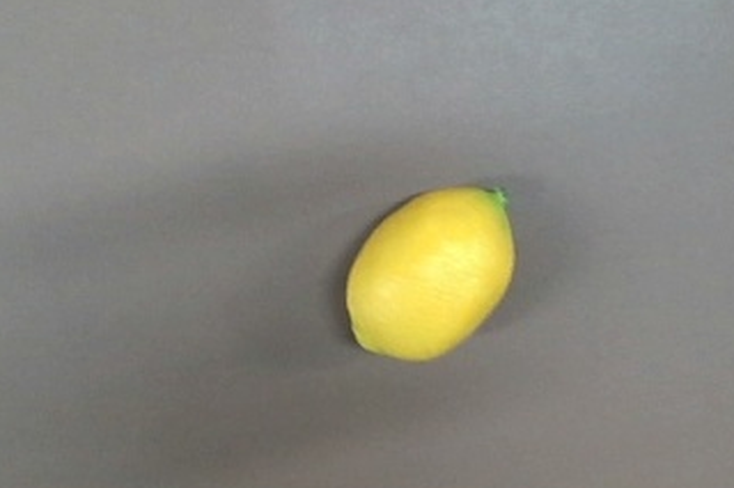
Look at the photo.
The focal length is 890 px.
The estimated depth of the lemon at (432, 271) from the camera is 0.370 m.
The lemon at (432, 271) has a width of 0.069 m.
